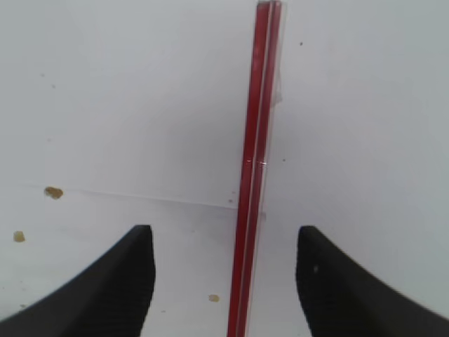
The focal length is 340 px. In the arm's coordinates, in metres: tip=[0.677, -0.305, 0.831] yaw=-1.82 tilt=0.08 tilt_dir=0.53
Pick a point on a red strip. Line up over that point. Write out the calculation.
Red strip: at (256, 176)
Where the gripper would land: (232, 188)
Offset right in the image ≈ 0.012 m
Offset up in the image ≈ 0.006 m
Image right, in the arm's axes = (cos(yaw), sin(yaw)) = (cos(-1.82), sin(-1.82)) = (-0.247, -0.969)
Image up, in the arm's axes = (-sin(yaw), cos(yaw)) = (0.969, -0.247)
Move = offset right × image right + offset up × image up = 0.012 × (-0.247, -0.969) + 0.006 × (0.969, -0.247) = (0.003, -0.013) m
New position = tip + move = (0.677, -0.305) + (0.003, -0.013) = (0.680, -0.318) m
Distance to move = √(0.003² + (-0.013)²) = 0.013 m
Lined up already (within 0.02 m)? 0.013 < 0.02, so yes
